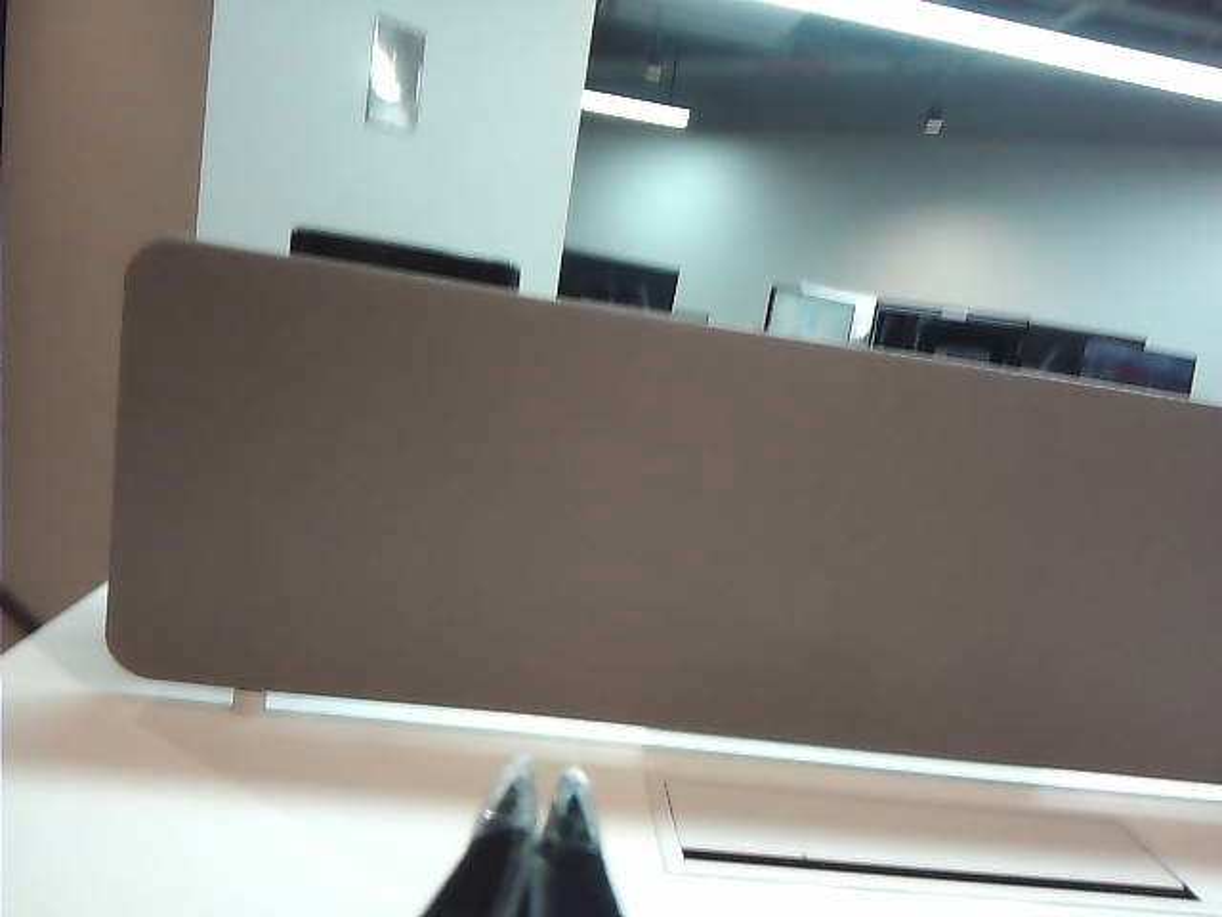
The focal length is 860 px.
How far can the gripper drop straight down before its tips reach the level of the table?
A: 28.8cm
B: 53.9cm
A
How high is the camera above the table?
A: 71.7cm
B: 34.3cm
B
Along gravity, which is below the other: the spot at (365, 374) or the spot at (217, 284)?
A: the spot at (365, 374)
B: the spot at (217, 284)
A
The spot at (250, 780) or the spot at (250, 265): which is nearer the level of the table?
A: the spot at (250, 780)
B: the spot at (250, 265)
A
